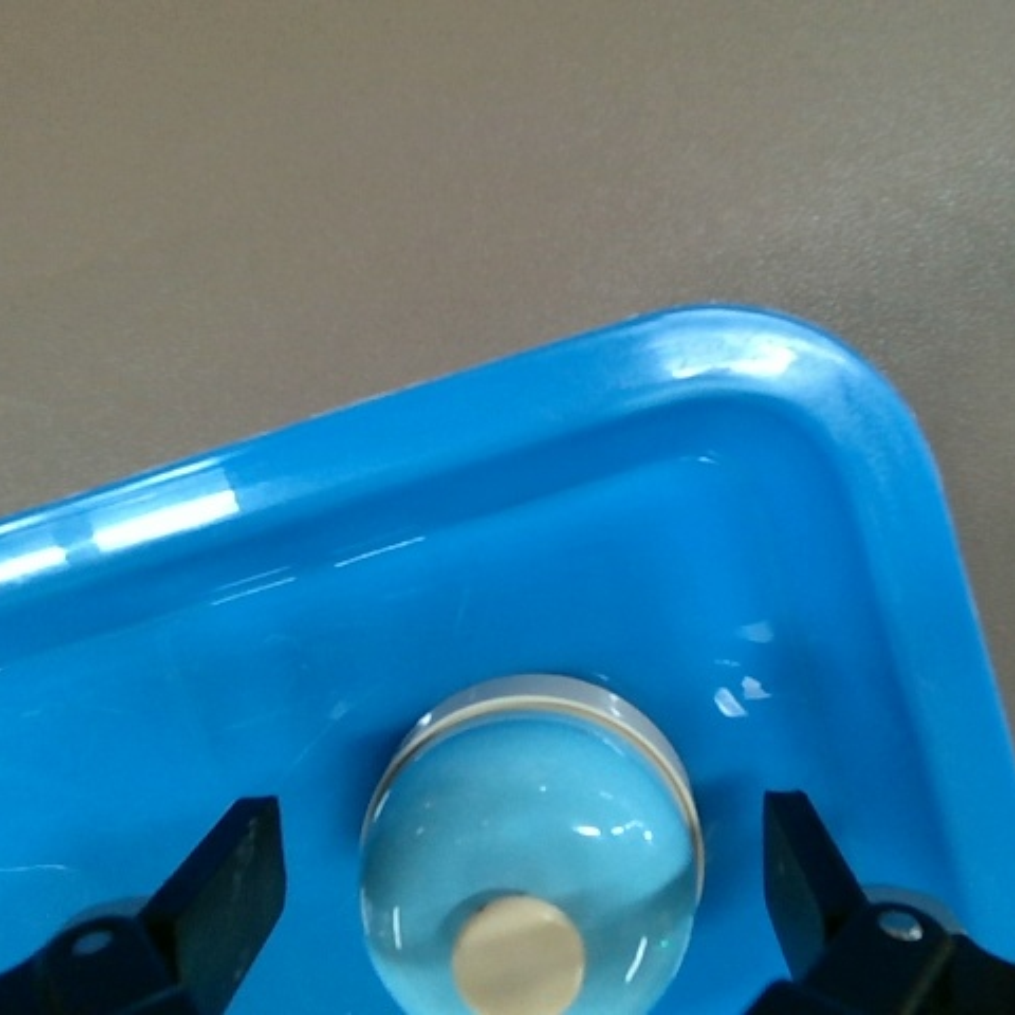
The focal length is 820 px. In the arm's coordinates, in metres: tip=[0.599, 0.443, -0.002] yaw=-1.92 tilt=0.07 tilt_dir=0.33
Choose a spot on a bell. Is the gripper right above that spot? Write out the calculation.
Bell: pixel (529, 827)
Spot straight below the gripper: (522, 808)
Error right in the picture: about 0.005 m
Error up in the picture: about 0.012 m (measured in the arm's xy plane; from this camera angle, the point appears below the landing spot)
Picture right, in the arm's axes = (cos(yaw), sin(yaw)) = (cos(-1.92), sin(-1.92)) = (-0.342, -0.940)
Picture up, in the arm's axes = (-sin(yaw), cos(yaw)) = (0.940, -0.342)
Move = error right * picture right + error up * picture up = 0.005 * (-0.342, -0.940) + 0.012 * (0.940, -0.342) = (0.010, -0.009) m
Target = tip + move = (0.599, 0.443) + (0.010, -0.009) = (0.609, 0.434) m
Distance to move = sqrt(0.010^2 + (-0.009)^2) = 0.013 m
Lined up (within 0.02 m)? 0.013 < 0.02, so yes
